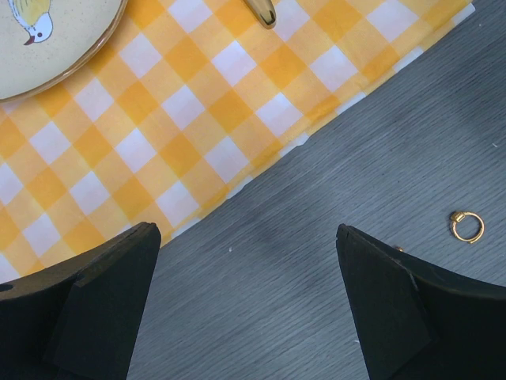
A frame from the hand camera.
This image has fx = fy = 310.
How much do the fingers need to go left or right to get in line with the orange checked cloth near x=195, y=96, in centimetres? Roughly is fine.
That's 4 cm left.
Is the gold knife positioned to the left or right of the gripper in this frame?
Right for the gold knife.
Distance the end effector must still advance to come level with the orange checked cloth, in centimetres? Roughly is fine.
It's 12 cm.
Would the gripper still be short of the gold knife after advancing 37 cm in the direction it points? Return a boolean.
False
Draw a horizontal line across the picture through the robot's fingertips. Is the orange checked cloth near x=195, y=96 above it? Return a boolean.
True.
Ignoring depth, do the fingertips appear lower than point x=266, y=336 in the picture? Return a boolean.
False.
